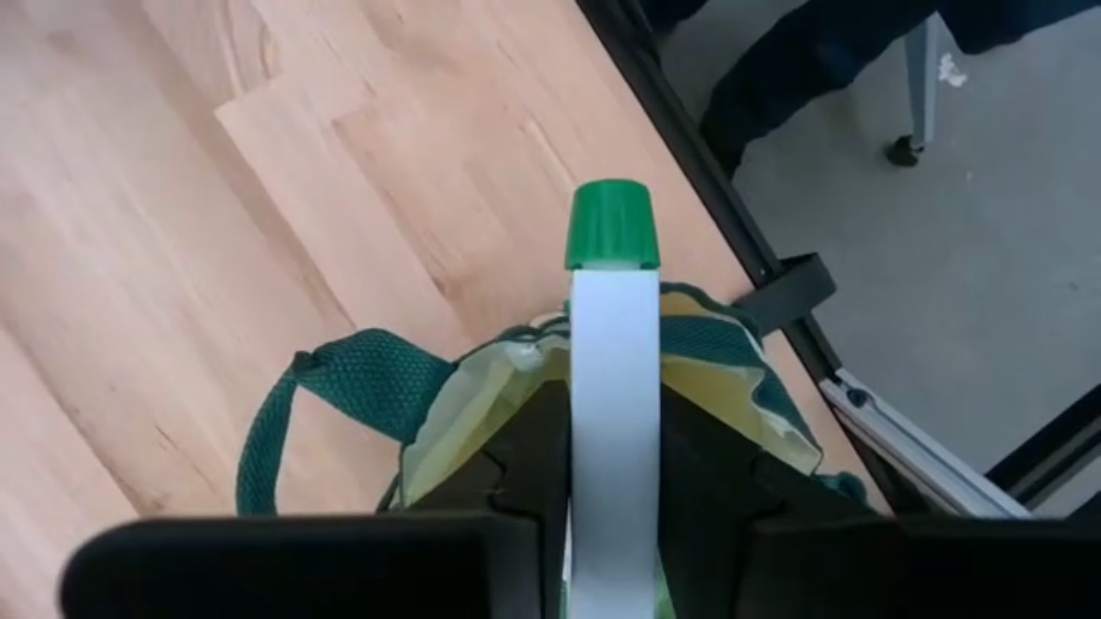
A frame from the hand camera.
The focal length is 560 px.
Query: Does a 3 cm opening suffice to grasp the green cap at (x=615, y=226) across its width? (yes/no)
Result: Yes.
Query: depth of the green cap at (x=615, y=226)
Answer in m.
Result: 0.089
